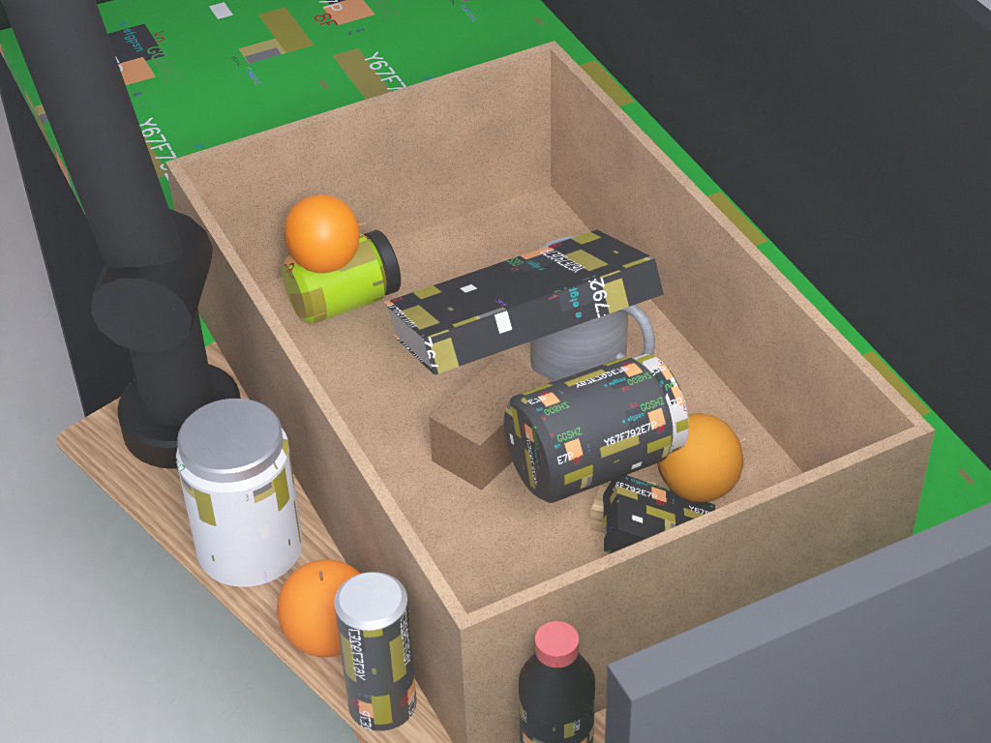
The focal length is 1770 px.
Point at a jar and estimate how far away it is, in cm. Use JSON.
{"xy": [595, 426], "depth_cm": 134.3}
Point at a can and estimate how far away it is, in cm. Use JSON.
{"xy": [375, 650], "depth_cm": 128.1}
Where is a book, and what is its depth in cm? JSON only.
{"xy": [522, 300], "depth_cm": 141.3}
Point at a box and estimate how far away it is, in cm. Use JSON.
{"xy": [479, 422], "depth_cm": 150.7}
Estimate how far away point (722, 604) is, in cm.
135.1
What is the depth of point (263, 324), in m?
1.454
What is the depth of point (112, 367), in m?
2.475
